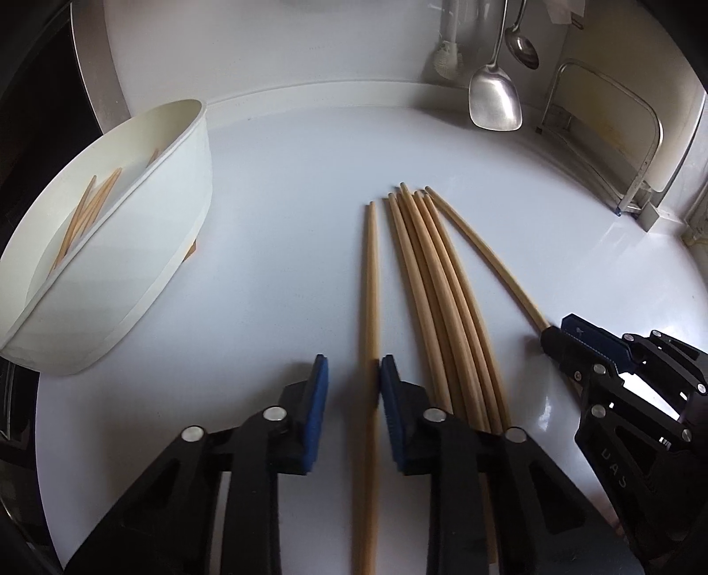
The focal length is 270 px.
How far does the white oval holder at pixel (133, 266) lie from the point of view of this shot? In centimetres, please. Answer in JSON.
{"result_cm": 10.8}
What is the depth value of the white counter at pixel (283, 248)? In centimetres, please. Answer in JSON.
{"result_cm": 17.2}
Could you work out the distance between the metal spatula at pixel (494, 97) and the white counter at pixel (283, 248)? In centimetres, please. Answer in JSON.
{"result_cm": 32.7}
Depth to the single chopstick at pixel (371, 283), please. In centimetres, please. Answer in JSON.
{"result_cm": 15.6}
Tell me the distance between the single chopstick at pixel (371, 283) and the white oval holder at pixel (133, 266). In centimetres, please. Answer in JSON.
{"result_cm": 13.5}
When you look at this photo, can you tell me which of the two, the surface at (441, 281) or the metal spatula at pixel (494, 97), is positioned farther away from the camera that took it? Answer in JSON.
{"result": "metal spatula at pixel (494, 97)"}
Does the surface at (521, 289) sit beyond the 30 cm mark from the camera? Answer in JSON.
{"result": false}
